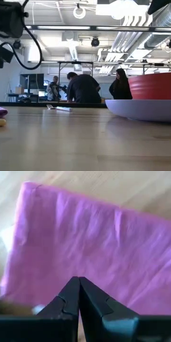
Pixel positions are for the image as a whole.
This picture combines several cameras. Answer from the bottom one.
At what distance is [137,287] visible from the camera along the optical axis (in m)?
0.15

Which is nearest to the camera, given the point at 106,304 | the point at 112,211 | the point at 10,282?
the point at 106,304

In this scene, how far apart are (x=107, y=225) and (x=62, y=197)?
0.157ft

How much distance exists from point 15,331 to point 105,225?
0.389 ft

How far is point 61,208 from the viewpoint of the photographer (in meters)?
0.14

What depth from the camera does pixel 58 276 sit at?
15.6 cm

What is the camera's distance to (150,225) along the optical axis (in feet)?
0.46

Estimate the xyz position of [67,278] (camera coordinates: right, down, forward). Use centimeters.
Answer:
(-1.9, 2.3, 15.6)

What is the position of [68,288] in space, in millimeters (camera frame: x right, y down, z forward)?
(-9, 17, 83)

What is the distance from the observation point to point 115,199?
13.8cm

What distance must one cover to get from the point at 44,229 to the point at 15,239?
3.4 cm

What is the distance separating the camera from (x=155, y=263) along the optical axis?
149mm

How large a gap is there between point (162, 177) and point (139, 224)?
0.128ft

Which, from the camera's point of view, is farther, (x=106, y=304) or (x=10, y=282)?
(x=10, y=282)

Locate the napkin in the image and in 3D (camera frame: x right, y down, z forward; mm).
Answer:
(113,252), at (25, -4, 145)

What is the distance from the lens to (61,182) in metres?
0.14

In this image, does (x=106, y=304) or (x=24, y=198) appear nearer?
(x=106, y=304)

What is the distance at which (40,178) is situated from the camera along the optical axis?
0.453ft
